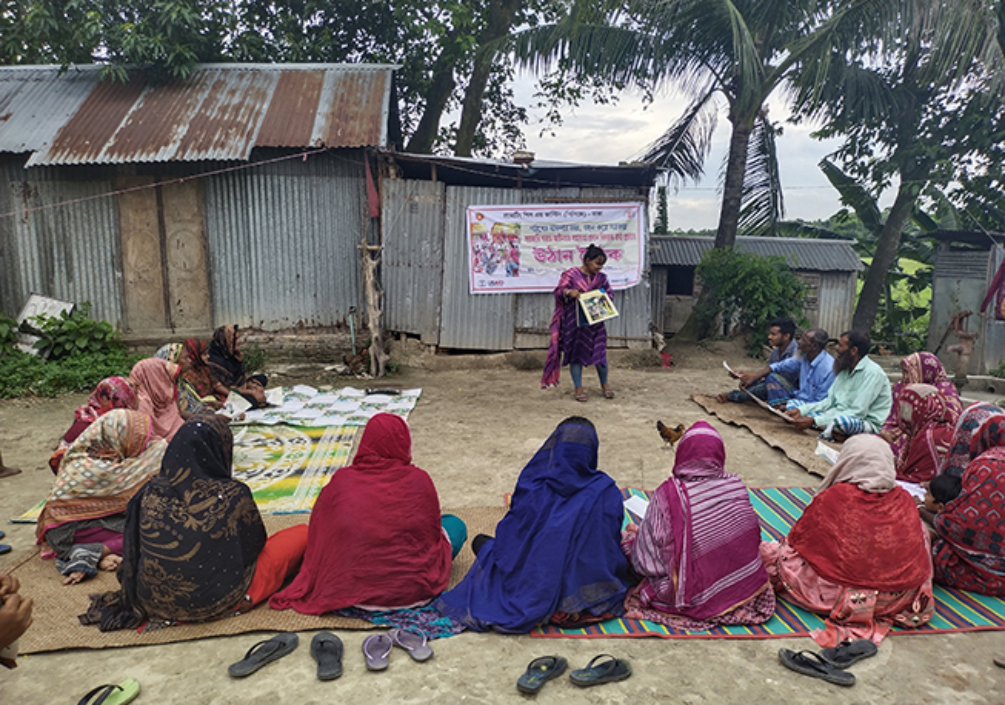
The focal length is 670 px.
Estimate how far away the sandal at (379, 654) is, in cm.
273.2
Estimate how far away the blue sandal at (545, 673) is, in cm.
260.1
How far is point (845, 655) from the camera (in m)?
2.766
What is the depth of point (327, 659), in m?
2.715
